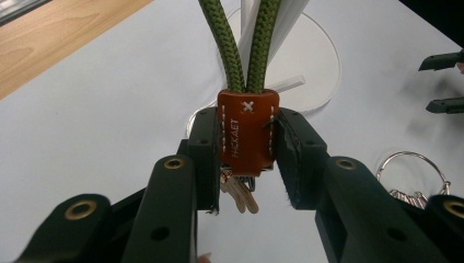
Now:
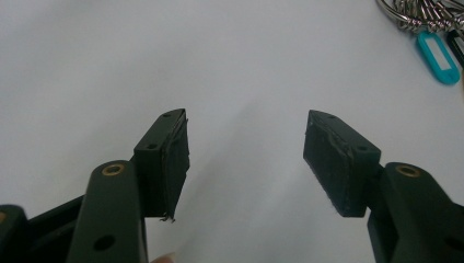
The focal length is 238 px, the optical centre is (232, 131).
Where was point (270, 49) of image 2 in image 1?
[319, 253]
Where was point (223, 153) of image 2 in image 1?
out of view
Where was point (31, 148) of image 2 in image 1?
out of view
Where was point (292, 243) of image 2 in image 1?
out of view
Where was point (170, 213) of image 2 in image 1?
on the gripper
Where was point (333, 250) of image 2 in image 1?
out of view
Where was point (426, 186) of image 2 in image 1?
on the gripper
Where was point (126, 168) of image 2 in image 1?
on the gripper
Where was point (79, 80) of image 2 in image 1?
out of view
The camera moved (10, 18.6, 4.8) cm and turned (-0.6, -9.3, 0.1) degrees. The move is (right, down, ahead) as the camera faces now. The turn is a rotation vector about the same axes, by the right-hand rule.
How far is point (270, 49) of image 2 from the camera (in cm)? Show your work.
Match in image 1: (319, 253)
Lens distortion: small
With the camera's turn undone = (319, 253) rotated by (0.6, 9.3, -0.1) degrees = (366, 259)
Parallax in y = 259 - 49 = 210 px
Pixels from centre = 259 - 131 = 128 px
Depth = (focal length * move down - pixels from centre * move ahead) / parallax = (238 * 18.6 - 128 * 4.8) / 210 = (4426.8 - 614.4) / 210 = 3812.4 / 210 = 18.2 cm
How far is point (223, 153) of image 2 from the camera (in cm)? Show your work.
Match in image 1: out of view, so can't triangulate
Depth by eye ≈ 15.2 cm
